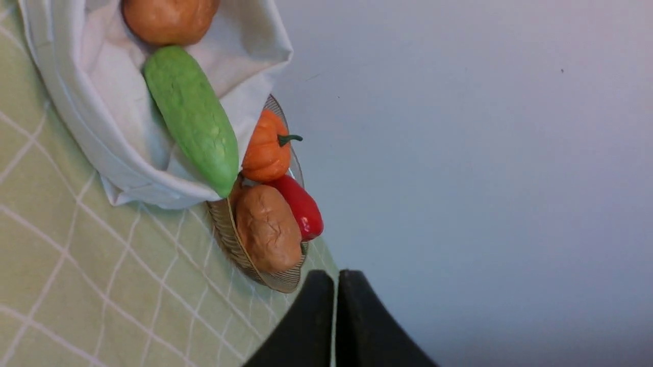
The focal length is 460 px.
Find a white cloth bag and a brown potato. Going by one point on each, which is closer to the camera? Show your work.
White cloth bag: pixel (101, 122), depth ≈ 25.4 cm
Brown potato: pixel (169, 19), depth ≈ 34.3 cm
Comparison: 25.4 < 34.3
Answer: white cloth bag
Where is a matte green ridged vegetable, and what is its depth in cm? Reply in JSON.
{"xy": [191, 115], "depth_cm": 33.3}
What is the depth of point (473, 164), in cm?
69.6
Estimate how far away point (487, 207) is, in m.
0.754
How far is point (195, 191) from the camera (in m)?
0.324
